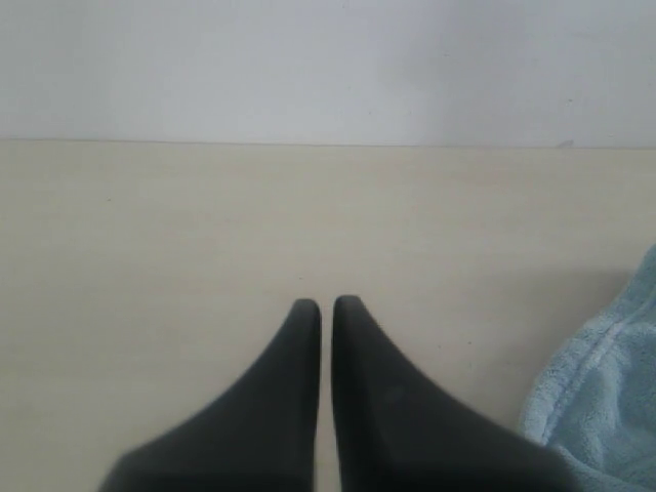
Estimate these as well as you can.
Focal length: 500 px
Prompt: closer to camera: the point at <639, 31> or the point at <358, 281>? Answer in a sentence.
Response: That's the point at <358, 281>.

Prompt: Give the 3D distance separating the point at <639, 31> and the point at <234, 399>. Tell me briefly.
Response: Estimated: 695 mm.

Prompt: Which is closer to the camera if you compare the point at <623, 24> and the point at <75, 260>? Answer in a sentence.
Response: The point at <75, 260> is the nearer one.

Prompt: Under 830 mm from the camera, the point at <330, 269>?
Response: yes

